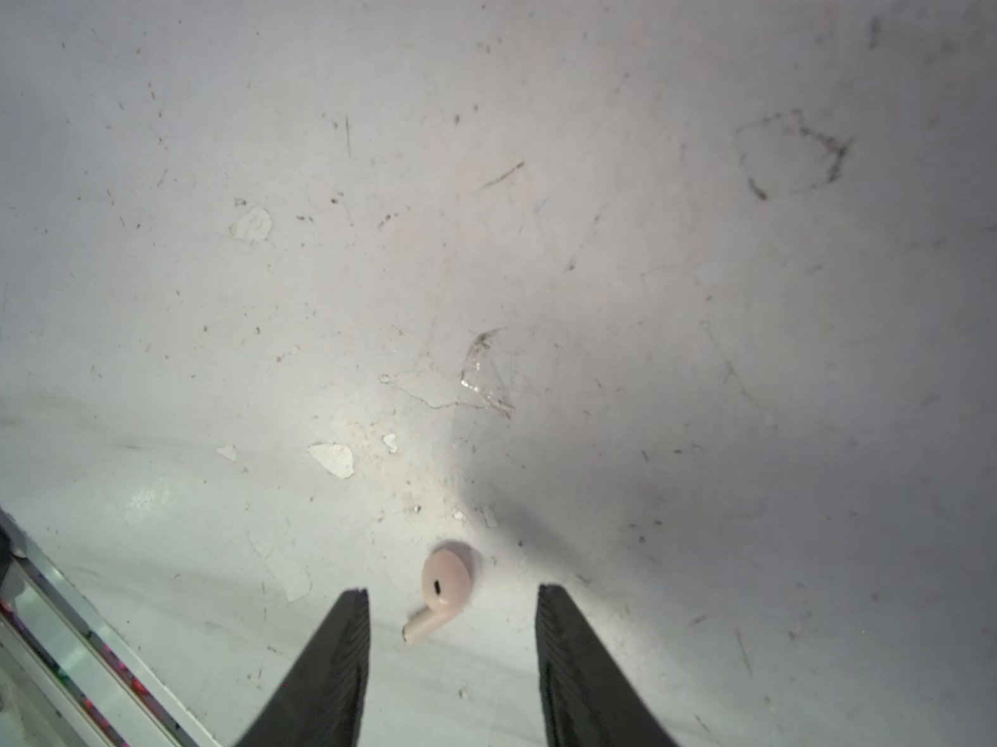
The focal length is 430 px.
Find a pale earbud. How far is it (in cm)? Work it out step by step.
Location: (444, 571)
Edges: (428, 635), (455, 553)
Size in pixels = √((455 − 428)² + (635 − 553)²) = 86 px
True size ≈ 2.9 cm
Distance = focal length × true size ÷ size in pixels = 430 × 2.9 ÷ 86 = 14.5 cm
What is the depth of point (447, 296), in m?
0.135
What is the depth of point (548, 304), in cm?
12.7
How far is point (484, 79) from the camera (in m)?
0.129
